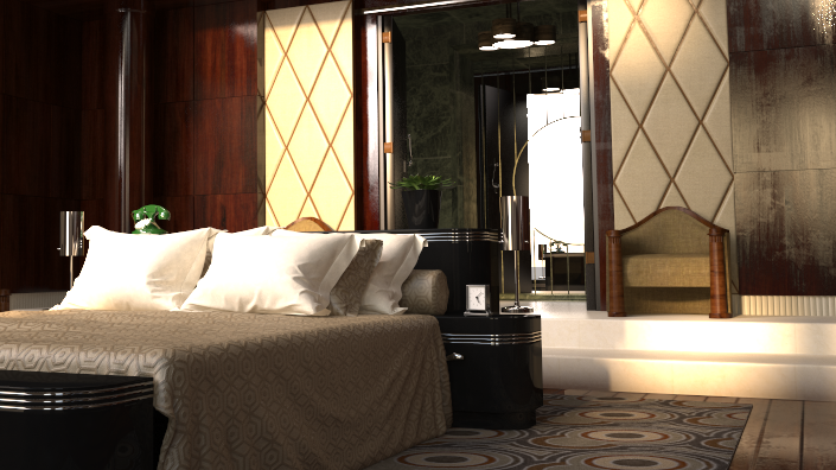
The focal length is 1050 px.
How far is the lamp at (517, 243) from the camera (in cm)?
351.4
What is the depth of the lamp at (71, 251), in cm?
429.5
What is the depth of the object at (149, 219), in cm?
443.1
